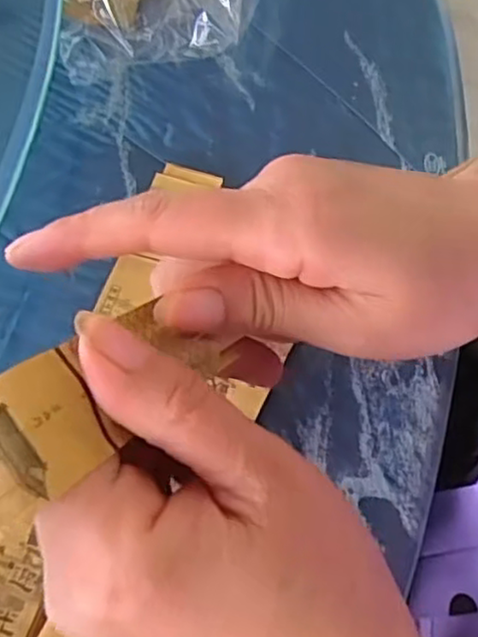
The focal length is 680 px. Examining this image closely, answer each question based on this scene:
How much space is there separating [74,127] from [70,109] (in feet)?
0.043

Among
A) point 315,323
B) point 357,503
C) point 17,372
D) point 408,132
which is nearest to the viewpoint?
point 17,372

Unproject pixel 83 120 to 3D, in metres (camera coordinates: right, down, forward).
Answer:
(-0.085, -0.110, 0.371)

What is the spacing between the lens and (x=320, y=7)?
0.388 m

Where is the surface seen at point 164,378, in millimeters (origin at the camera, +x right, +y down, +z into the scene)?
(-17, 13, 170)

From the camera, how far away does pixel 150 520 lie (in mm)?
166

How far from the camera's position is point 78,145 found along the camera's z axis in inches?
14.37

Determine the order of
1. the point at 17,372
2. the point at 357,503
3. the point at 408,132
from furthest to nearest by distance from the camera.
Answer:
the point at 408,132 → the point at 357,503 → the point at 17,372

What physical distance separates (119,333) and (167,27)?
0.863 ft

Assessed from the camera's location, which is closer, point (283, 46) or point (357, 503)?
point (357, 503)

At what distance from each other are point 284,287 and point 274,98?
8.30 inches

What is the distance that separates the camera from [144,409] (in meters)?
0.169

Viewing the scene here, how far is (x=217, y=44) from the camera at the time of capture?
0.357 metres

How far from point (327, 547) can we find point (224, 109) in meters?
0.256

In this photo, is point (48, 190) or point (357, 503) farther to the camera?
point (48, 190)

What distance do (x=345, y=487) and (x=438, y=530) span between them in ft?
0.188

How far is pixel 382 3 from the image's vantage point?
15.12 inches

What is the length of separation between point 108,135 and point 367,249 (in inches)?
9.07

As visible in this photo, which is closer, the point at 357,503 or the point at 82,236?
the point at 82,236

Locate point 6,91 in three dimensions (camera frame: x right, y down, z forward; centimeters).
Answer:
(-12.6, -12.4, 36.9)

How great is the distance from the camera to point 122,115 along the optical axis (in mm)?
370

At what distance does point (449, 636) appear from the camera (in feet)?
1.053

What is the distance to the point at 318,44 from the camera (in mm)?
376
